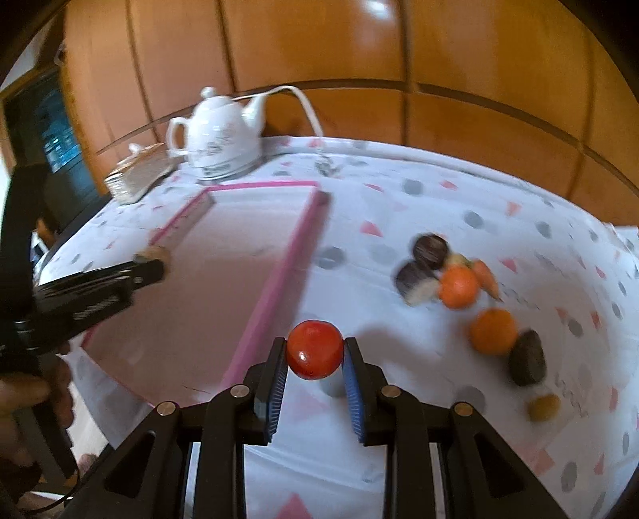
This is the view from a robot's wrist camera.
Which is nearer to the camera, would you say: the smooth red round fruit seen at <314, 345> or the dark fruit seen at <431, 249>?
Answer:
smooth red round fruit
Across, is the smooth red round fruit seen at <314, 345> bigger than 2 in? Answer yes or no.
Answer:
no
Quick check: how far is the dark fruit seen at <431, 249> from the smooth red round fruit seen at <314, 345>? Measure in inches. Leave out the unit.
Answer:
6.8
